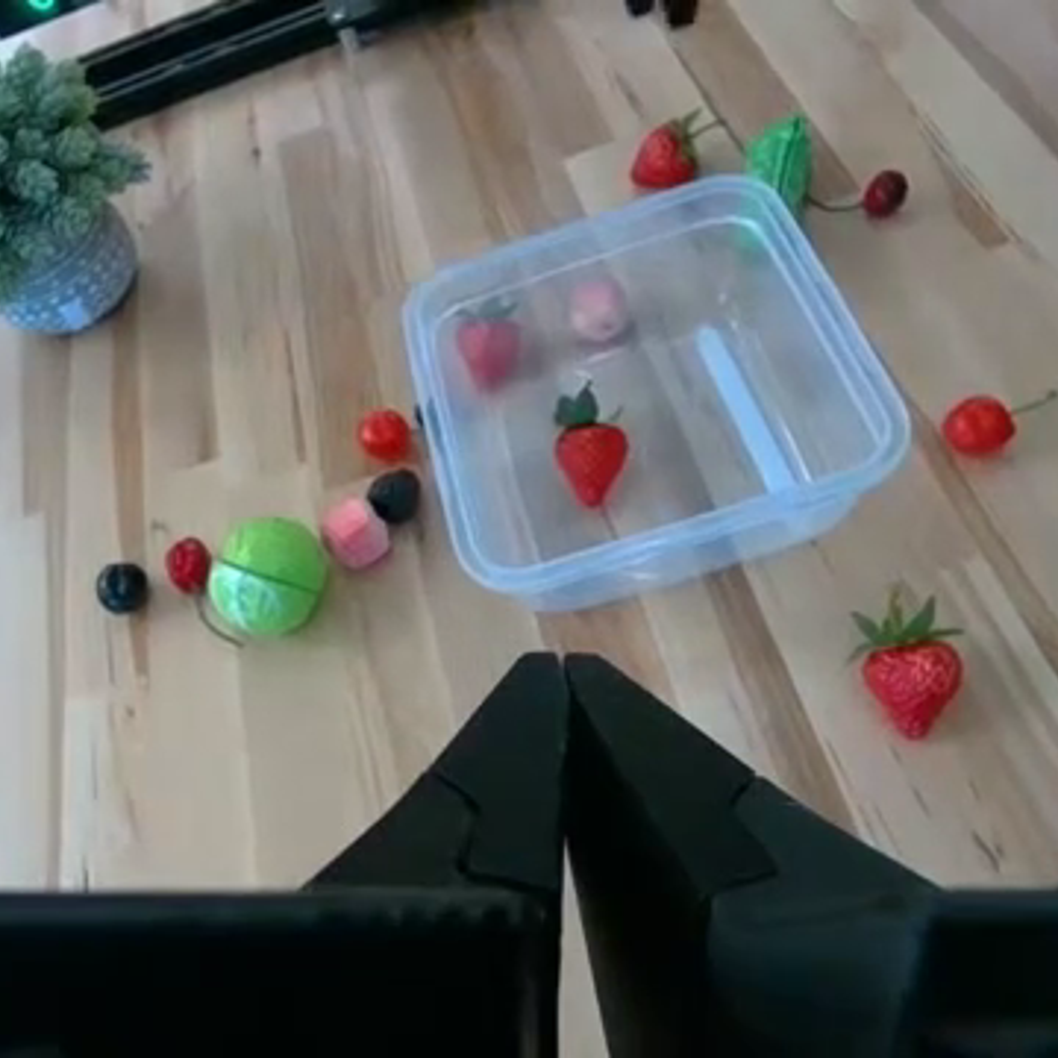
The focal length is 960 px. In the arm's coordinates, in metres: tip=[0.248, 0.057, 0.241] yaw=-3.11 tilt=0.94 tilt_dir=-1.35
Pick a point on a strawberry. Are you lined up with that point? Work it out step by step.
Strawberry: pixel (589, 459)
Where the gripper would land if lowered vertically: (713, 987)
Error right in the image: about -0.025 m
Error up in the image: about 0.207 m
Image right, in the arm's axes = (cos(yaw), sin(yaw)) = (cos(-3.11), sin(-3.11)) = (-1.000, -0.032)
Image up, in the arm's axes = (-sin(yaw), cos(yaw)) = (0.032, -1.000)
Move = error right * image right + error up * image up = -0.025 * (-1.000, -0.032) + 0.207 * (0.032, -1.000) = (0.032, -0.206) m
Goal = tip + move = (0.248, 0.057) + (0.032, -0.206) = (0.280, -0.149) m
Length of the move = sqrt(0.032^2 + (-0.206)^2) = 0.208 m
Lined up (within 0.02 m)? 0.208 >= 0.02, so no
